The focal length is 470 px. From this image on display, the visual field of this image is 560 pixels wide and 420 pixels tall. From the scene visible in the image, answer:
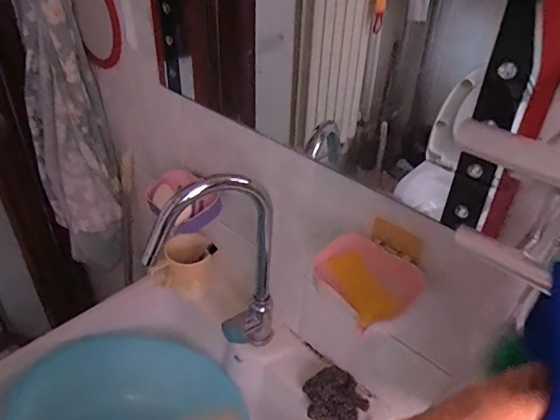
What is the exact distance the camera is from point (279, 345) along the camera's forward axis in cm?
85.2

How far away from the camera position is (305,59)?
1917mm

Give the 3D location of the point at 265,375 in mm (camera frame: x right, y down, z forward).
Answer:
(-26, 294, 835)

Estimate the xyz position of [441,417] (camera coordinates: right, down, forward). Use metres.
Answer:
(0.091, 0.117, 0.264)

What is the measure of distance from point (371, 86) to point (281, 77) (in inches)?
23.30

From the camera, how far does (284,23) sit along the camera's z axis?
178.9 centimetres

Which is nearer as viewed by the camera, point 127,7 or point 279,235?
point 279,235

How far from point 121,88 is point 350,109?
1.45m

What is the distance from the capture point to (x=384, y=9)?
80.00 inches

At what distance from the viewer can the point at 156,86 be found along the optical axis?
1006mm

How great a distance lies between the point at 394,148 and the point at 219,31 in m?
1.24

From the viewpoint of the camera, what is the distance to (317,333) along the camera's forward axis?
0.79 metres

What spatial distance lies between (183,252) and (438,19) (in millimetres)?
1766

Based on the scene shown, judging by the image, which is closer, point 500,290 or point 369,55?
point 500,290

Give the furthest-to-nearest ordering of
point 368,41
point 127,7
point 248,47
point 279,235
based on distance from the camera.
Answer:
point 368,41 > point 248,47 > point 127,7 > point 279,235

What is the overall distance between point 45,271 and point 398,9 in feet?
5.76

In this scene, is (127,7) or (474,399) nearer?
(474,399)

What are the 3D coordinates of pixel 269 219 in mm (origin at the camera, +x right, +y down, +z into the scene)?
(-15, 14, 713)

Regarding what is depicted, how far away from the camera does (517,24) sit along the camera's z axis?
15.34 inches

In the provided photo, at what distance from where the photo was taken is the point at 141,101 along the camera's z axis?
40.14 inches

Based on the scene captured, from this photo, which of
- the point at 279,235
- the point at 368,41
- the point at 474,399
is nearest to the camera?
the point at 474,399

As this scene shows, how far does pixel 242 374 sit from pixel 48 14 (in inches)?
30.81

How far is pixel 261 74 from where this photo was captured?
1.86 metres
